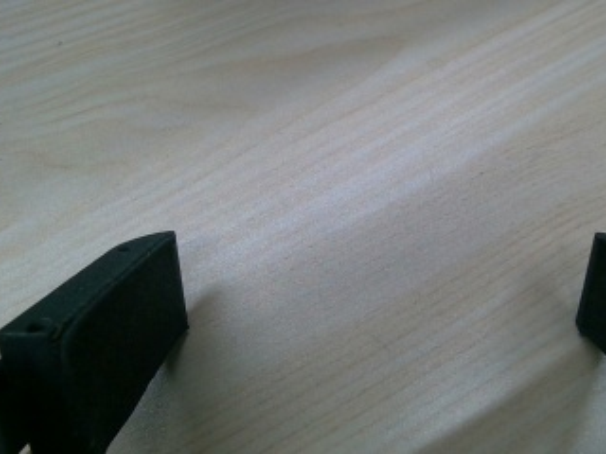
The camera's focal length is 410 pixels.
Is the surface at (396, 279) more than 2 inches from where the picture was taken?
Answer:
yes
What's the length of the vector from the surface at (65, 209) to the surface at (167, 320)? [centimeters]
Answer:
Approximately 6.2 centimeters.
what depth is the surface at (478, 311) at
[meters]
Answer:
The camera is 0.099 meters from the surface at (478, 311).
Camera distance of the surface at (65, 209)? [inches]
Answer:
Roughly 4.8 inches.
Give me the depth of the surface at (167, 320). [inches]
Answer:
3.3 inches.
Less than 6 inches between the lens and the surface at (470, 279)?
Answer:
yes
